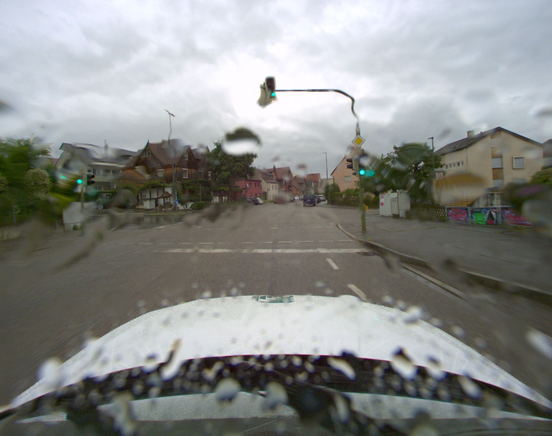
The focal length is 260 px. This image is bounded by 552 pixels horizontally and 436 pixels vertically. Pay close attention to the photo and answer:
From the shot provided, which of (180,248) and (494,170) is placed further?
(494,170)

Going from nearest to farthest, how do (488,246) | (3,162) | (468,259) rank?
1. (468,259)
2. (488,246)
3. (3,162)

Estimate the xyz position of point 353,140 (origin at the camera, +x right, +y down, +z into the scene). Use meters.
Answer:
(3.26, -3.25, 10.81)

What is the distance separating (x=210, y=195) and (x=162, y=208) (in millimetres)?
8877

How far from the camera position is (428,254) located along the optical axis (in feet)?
20.0

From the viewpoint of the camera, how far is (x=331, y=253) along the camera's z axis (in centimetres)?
730

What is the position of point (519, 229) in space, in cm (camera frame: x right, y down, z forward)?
(769, 32, 849)

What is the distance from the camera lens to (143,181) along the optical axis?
34403mm

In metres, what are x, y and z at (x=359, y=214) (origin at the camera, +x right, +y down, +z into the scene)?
(6.73, -0.29, 21.25)

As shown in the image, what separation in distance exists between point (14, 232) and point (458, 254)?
15613 mm

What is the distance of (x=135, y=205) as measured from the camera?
3721 cm

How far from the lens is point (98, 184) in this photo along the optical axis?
142ft

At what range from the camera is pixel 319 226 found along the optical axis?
13.6 meters

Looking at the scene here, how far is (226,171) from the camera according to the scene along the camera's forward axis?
121ft

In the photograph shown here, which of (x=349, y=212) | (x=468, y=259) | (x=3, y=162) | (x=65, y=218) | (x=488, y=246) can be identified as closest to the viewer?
(x=468, y=259)

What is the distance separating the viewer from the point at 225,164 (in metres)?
37.5

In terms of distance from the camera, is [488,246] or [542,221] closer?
[488,246]

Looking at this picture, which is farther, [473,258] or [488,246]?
[488,246]

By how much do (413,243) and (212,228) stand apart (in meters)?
9.29

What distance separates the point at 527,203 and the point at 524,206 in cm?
18

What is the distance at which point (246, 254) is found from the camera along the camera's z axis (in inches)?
283

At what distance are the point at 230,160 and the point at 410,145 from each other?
24149mm

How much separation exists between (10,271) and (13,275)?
0.45m
